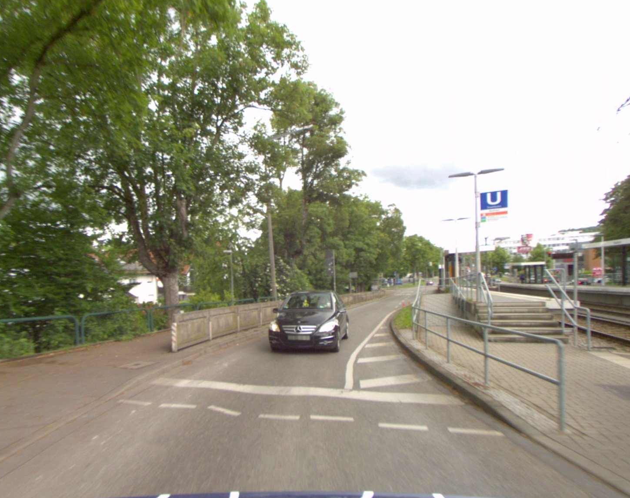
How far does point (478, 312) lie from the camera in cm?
1259

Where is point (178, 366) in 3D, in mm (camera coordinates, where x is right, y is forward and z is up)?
(-2933, 7848, -2492)

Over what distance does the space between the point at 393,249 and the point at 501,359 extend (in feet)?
167

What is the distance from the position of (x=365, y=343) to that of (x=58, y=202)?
9566 millimetres

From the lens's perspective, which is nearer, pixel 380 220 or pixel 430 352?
pixel 430 352

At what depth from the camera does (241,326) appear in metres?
13.1

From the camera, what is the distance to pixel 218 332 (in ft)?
37.2

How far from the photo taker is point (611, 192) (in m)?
64.1

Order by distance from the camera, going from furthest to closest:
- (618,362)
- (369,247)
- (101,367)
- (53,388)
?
1. (369,247)
2. (618,362)
3. (101,367)
4. (53,388)

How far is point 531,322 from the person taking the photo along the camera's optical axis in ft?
38.3

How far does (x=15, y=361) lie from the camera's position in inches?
281

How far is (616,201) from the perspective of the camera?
65.4 meters

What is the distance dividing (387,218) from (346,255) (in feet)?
67.3

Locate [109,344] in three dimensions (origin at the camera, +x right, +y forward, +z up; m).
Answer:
(-5.87, 10.12, -2.66)

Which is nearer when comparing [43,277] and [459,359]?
[459,359]

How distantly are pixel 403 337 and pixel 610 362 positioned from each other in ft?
16.1

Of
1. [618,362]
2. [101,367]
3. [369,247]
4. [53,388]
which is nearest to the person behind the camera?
[53,388]

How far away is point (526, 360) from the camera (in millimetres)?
8720

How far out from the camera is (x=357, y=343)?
1241 centimetres

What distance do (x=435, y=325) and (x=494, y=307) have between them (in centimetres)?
241

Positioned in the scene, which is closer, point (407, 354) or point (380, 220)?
point (407, 354)

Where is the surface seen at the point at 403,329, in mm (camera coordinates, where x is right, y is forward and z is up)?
(2918, 14515, -2849)

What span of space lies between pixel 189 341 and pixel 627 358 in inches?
365
